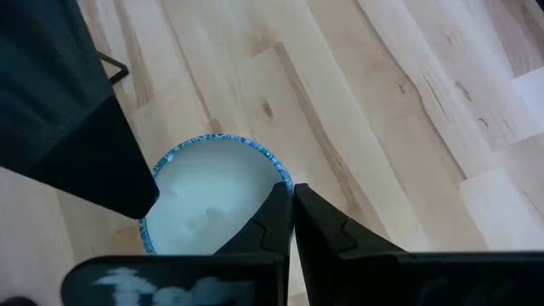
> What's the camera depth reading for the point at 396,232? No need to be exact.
Around 27 centimeters.
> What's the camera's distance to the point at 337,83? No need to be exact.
Around 30 centimeters.
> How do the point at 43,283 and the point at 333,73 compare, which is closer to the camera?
The point at 333,73.
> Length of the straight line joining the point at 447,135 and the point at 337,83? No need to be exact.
Around 12 centimeters.
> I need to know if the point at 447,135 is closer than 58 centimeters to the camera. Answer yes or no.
Yes.
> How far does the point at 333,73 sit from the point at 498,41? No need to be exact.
Around 16 centimeters.
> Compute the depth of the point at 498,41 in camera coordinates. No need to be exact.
Around 27 centimeters.
